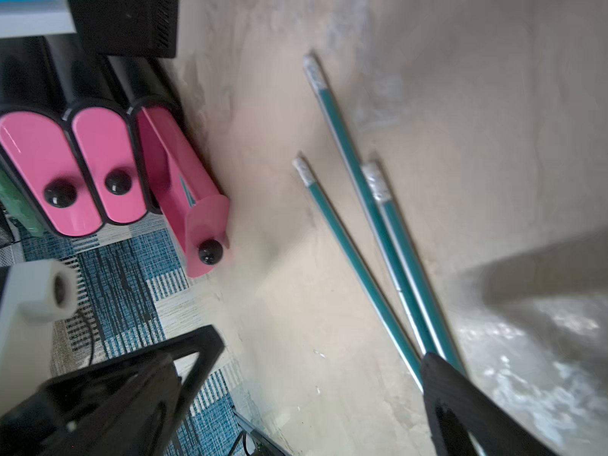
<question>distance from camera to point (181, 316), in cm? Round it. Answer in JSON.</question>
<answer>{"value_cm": 80}</answer>
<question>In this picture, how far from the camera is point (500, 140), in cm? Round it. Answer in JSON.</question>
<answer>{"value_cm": 8}</answer>
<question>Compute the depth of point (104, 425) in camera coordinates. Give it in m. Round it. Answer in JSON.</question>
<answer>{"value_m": 0.06}</answer>
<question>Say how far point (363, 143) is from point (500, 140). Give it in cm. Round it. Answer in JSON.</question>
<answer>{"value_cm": 6}</answer>
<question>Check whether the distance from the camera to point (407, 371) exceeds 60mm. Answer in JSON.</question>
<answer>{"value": true}</answer>
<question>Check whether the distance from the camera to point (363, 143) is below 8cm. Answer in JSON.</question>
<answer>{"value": false}</answer>
